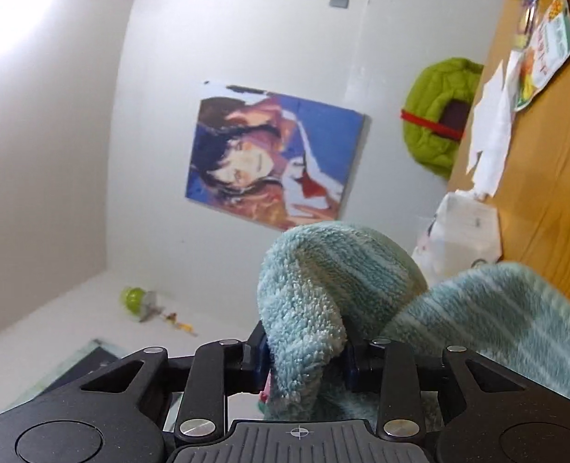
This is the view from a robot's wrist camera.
Which one's nearer, the fluffy blue striped cloth at (310,300) or the spot at (533,127)?
A: the spot at (533,127)
B: the fluffy blue striped cloth at (310,300)
Answer: B
How far into the scene is the spot at (115,45), counting from the camera?
A: 6 ft
B: 10 ft
Answer: A
is the camera less than 1.9 ft away from the spot at (396,79)
A: Yes
B: No
Answer: B
